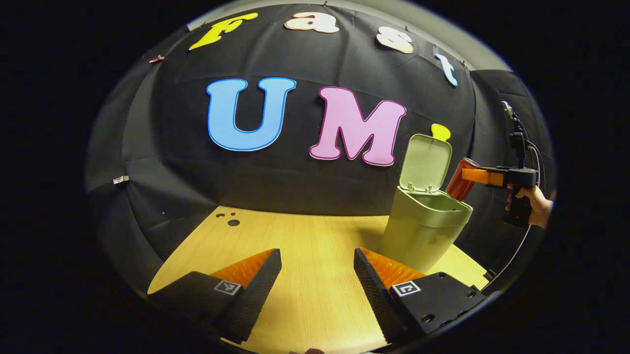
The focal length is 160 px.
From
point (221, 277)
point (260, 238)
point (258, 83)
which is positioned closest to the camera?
point (221, 277)

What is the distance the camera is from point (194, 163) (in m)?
0.499

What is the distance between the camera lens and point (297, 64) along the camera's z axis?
1.328 ft

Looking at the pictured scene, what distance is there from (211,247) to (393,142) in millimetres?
791

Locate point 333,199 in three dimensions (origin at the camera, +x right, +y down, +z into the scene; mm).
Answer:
(76, 87, 656)

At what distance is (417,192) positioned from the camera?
44.2 centimetres

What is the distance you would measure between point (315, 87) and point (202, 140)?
469 mm

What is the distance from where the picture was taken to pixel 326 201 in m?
0.657

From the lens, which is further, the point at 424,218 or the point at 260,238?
the point at 260,238

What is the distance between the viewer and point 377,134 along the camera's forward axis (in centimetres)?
53.1

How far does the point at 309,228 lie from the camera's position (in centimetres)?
61.3

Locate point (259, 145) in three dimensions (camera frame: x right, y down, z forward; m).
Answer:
(-0.192, -0.138, 0.502)

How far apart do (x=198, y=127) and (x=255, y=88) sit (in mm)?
272

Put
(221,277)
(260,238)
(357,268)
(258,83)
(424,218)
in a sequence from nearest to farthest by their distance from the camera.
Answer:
(221,277)
(357,268)
(424,218)
(258,83)
(260,238)

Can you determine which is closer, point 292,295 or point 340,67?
point 292,295

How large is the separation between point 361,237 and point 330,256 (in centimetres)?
17.8

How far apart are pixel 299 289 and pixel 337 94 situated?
0.680 meters

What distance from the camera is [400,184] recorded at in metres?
0.445

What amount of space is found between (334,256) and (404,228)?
24.5 cm

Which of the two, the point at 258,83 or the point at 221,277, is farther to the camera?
the point at 258,83

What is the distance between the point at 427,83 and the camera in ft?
1.405

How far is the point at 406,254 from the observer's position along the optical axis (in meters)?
0.315

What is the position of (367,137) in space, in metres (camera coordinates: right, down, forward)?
(0.193, -0.181, 0.536)
